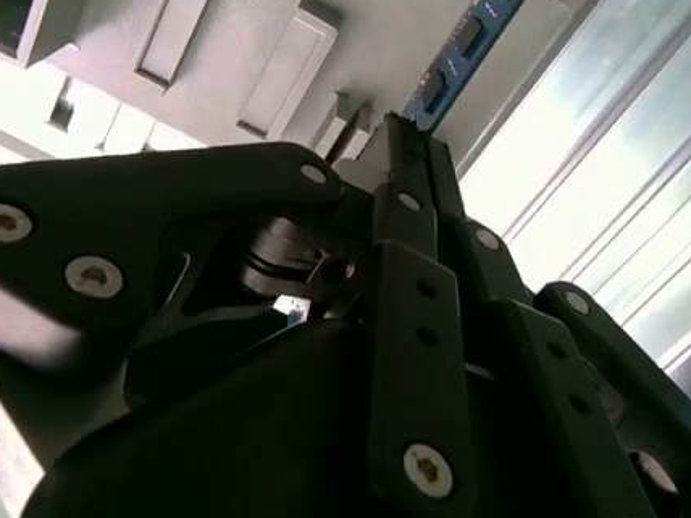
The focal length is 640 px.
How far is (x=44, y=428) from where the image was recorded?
0.070m

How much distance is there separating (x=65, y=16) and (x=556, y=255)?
0.757 feet

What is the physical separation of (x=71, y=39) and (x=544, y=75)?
0.188 m

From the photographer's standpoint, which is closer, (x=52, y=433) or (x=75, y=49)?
(x=52, y=433)

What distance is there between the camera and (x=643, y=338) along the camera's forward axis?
326 millimetres

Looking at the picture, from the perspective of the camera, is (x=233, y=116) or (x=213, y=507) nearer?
(x=213, y=507)

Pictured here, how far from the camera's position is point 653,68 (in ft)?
0.816

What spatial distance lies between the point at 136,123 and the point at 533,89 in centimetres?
16.8

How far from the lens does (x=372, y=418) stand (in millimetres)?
70

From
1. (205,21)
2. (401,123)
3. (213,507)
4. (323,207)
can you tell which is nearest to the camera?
(213,507)

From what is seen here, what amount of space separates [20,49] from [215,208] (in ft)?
0.522

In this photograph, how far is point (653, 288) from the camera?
1.012 feet

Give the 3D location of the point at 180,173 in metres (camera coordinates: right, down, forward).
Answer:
(-0.026, -0.013, 0.099)

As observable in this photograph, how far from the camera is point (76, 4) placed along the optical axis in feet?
0.752

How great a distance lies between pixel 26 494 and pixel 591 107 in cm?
24.9

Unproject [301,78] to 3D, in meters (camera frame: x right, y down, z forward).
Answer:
(-0.017, -0.069, 0.240)

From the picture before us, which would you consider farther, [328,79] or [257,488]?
[328,79]

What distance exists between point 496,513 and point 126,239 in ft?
0.184

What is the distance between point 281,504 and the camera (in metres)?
0.066

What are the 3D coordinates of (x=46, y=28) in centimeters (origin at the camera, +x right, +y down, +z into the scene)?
(-10.2, -7.9, 21.3)

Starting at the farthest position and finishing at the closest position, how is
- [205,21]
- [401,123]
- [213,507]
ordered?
[205,21] → [401,123] → [213,507]

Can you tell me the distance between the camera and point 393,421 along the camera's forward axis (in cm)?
7.1

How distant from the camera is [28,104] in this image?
27.1 cm
